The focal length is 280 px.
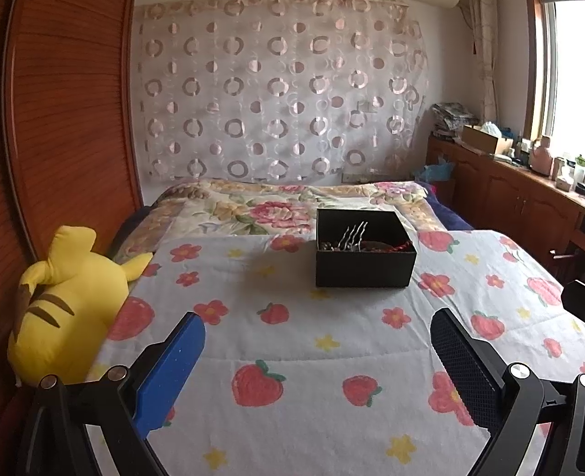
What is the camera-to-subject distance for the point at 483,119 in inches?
65.27

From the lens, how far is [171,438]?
0.585ft

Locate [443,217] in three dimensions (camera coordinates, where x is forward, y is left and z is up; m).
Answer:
(1.165, -0.694, 0.093)

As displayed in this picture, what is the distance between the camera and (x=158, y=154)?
1.985 meters

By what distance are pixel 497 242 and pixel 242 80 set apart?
193.4 centimetres

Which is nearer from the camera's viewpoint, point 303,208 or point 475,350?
point 475,350

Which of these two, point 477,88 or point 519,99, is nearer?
point 519,99

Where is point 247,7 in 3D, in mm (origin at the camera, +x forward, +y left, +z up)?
(1518, 377, 1658)

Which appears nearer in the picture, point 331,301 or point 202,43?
point 331,301

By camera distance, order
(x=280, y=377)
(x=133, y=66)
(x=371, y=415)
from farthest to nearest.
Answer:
(x=133, y=66) → (x=280, y=377) → (x=371, y=415)

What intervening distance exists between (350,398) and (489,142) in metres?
1.867

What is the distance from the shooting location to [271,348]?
27.5cm

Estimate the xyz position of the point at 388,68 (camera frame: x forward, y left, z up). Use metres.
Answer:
(1.784, -0.705, 1.299)

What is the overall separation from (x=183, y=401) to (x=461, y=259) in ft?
1.447

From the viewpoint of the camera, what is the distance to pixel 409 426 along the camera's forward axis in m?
0.186

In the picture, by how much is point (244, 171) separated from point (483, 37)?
2193 millimetres

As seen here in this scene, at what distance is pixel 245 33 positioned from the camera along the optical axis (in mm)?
1623

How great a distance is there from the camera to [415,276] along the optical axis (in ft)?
1.224

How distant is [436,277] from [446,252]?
0.082 m

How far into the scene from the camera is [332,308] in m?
0.325

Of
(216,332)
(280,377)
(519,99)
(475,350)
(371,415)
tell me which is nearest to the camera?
(475,350)

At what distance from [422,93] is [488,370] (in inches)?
93.92
